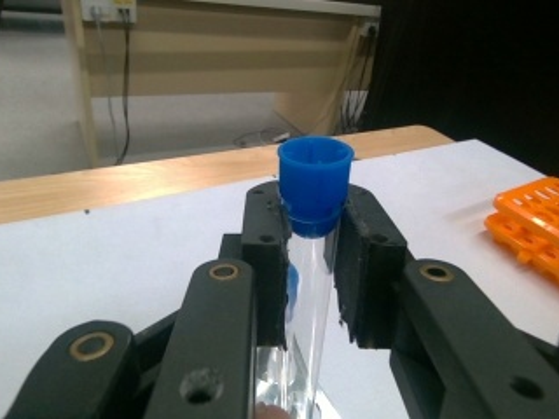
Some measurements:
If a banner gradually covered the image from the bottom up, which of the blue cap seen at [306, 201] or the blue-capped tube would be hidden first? the blue-capped tube
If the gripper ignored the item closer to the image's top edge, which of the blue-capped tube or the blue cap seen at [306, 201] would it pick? the blue-capped tube
